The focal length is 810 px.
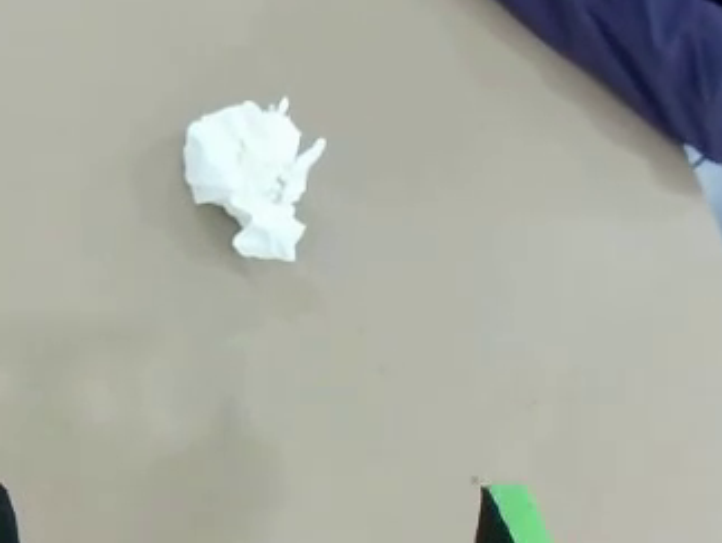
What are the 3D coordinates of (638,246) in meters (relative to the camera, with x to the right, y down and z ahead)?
(0.180, -0.016, 0.508)

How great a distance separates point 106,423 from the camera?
0.375 meters

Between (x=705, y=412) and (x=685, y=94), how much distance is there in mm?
205

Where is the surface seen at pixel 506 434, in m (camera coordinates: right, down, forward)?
(0.083, 0.091, 0.449)

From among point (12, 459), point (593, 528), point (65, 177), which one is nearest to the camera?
point (12, 459)

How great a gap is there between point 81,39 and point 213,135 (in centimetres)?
9.6

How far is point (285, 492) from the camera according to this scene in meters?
0.399

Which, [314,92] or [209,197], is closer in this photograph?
[209,197]

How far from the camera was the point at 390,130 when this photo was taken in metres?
0.458

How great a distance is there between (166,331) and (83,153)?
0.101m

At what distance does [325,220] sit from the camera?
43.4 centimetres

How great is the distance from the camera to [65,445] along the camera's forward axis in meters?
0.366

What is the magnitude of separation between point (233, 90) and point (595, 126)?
0.779 ft

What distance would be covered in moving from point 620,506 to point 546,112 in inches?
9.70

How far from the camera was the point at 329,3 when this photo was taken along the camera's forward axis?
0.461m

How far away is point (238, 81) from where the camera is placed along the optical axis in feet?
1.414

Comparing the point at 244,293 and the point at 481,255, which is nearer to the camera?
the point at 244,293

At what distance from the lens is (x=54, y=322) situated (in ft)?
1.229

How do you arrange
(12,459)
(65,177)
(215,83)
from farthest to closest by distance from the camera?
(215,83), (65,177), (12,459)

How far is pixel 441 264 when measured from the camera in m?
0.454

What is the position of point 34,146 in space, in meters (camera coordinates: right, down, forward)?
(-0.164, -0.064, 0.386)

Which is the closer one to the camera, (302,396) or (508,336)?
(302,396)

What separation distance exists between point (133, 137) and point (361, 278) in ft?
0.463
